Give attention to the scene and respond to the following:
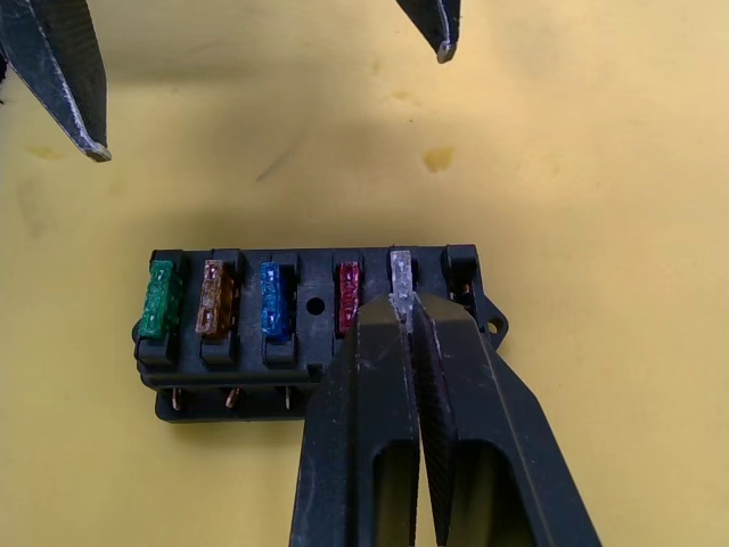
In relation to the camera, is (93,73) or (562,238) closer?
(93,73)

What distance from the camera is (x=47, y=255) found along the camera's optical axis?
5.94 inches

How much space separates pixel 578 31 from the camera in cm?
19.6

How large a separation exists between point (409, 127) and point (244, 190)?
0.07 meters

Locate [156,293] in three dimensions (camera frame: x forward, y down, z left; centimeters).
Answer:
(10.8, 0.6, 5.1)

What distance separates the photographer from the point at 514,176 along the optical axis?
0.17 m

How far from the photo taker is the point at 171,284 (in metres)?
0.11

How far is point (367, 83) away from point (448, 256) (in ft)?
0.32

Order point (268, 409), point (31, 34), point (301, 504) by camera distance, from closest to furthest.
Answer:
point (301, 504)
point (31, 34)
point (268, 409)

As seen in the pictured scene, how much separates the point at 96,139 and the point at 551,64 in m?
0.18

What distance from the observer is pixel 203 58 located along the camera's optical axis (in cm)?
18.8

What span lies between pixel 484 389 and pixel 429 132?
5.08 inches

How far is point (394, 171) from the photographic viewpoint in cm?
16.6

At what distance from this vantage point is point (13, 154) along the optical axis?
0.558 ft

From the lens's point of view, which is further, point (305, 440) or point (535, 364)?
point (535, 364)

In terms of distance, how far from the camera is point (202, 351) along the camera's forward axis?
10.4 cm

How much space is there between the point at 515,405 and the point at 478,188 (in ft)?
0.36

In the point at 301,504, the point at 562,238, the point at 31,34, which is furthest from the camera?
the point at 562,238

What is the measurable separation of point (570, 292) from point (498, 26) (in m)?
0.13

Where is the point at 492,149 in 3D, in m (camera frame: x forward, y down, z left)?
(0.170, -0.045, -0.048)

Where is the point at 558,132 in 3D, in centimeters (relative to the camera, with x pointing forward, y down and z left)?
(17.2, -5.3, -7.5)

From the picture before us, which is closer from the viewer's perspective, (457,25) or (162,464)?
(457,25)

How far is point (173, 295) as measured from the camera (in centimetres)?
11.2
